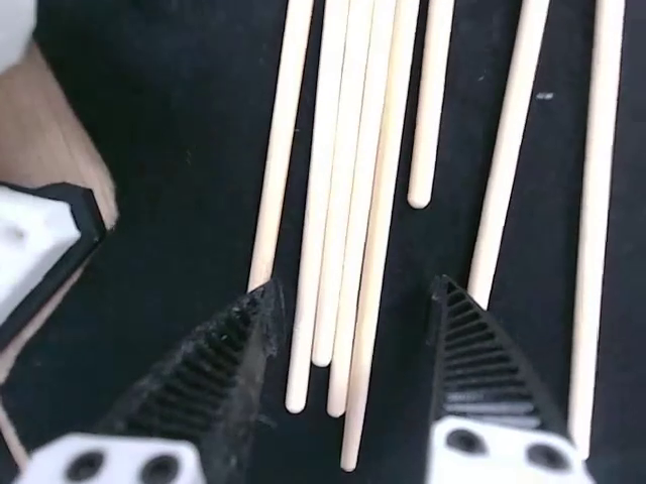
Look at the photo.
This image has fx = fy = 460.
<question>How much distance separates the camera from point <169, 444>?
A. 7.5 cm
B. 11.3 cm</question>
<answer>A.</answer>
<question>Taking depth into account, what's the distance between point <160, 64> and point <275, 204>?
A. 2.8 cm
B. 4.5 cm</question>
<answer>B.</answer>
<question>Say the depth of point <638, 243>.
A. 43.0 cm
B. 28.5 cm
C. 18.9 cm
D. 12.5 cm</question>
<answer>D.</answer>
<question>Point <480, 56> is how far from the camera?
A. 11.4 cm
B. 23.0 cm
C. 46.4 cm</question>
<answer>A.</answer>
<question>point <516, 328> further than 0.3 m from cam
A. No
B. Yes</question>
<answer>A.</answer>
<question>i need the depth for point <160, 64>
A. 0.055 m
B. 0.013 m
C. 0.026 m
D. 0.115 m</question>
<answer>D.</answer>
